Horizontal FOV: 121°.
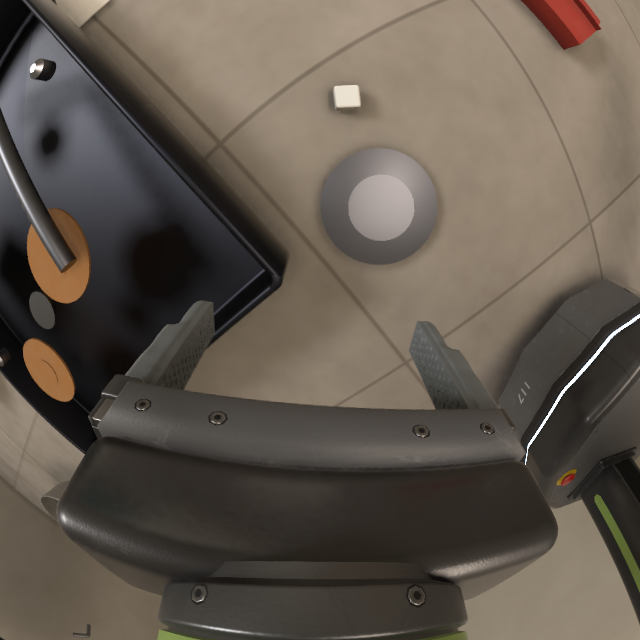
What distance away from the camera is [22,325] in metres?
0.504

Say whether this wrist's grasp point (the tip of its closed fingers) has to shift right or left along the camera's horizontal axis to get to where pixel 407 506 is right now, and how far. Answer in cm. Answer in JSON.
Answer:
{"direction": "right", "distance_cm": 2.0}

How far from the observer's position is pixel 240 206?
39.0 centimetres

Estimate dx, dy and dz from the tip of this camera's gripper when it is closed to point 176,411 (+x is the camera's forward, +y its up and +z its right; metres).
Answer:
(-0.097, -0.019, -0.032)

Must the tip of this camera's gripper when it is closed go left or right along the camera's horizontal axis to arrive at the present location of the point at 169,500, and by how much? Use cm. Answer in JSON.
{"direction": "left", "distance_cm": 2.5}

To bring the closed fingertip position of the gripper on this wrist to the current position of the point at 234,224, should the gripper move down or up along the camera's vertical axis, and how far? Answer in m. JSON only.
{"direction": "up", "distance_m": 0.114}

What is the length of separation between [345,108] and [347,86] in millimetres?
33

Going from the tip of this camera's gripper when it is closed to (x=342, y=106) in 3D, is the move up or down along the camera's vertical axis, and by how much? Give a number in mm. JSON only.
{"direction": "up", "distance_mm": 295}

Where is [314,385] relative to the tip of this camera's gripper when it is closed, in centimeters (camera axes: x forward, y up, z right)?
(42.2, -12.4, -0.8)

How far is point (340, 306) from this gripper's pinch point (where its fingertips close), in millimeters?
349

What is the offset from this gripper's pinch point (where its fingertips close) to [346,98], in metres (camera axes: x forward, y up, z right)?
(0.174, 0.306, 0.039)

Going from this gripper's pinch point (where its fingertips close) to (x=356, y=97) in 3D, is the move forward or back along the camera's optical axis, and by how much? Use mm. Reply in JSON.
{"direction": "forward", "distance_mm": 173}

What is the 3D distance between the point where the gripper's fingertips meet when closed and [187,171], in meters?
0.268

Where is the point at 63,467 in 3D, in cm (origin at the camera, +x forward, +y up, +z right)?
(80.8, -59.1, -102.8)

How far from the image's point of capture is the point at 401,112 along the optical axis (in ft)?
1.200

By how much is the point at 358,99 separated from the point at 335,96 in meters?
0.032

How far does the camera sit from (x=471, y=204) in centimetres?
42.8

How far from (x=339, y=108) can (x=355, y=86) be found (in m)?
0.041

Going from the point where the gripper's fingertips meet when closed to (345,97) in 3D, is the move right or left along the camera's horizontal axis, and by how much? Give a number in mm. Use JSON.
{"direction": "right", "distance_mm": 38}

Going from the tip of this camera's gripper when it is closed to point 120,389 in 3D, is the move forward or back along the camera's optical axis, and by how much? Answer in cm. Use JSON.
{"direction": "back", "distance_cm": 8.2}
